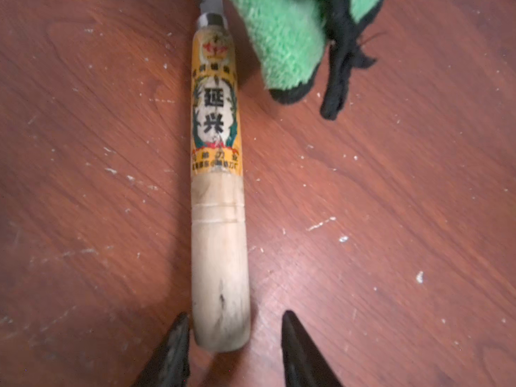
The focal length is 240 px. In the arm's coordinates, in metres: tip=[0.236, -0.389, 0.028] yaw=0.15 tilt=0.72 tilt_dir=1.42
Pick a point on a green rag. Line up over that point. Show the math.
Green rag: at (285, 22)
Where the gripper would land: (237, 319)
Gap right in the image ≈ 0.005 m
Gap up in the image ≈ 0.094 m
Image right, in the arm's axes = (cos(yaw), sin(yaw)) = (cos(0.15), sin(0.15)) = (0.989, 0.149)
Image up, in the arm's axes = (-sin(yaw), cos(yaw)) = (-0.149, 0.989)
Move = gap right × image right + gap up × image up = 0.005 × (0.989, 0.149) + 0.094 × (-0.149, 0.989) = (-0.009, 0.094) m
Goal = tip + move = (0.236, -0.389) + (-0.009, 0.094) = (0.227, -0.295) m
Length of the move = √((-0.009)² + 0.094²) = 0.094 m
Lined up before moving (within 0.02 m)? 0.094 ≥ 0.02, so no
